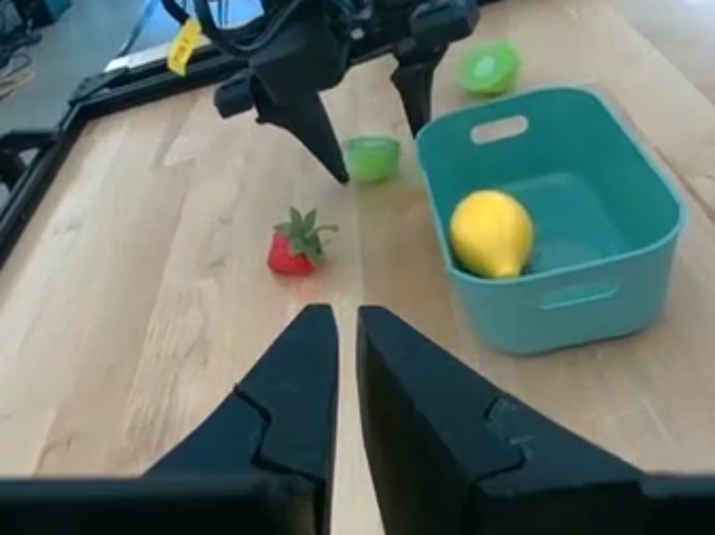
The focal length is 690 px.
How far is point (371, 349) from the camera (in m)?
0.090
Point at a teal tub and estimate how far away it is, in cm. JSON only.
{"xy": [542, 144], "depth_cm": 40.8}
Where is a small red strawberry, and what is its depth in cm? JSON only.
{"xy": [297, 235], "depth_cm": 41.3}
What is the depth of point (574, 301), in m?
0.292
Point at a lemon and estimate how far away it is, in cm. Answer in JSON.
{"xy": [489, 218], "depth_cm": 35.0}
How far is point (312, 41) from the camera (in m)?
0.380
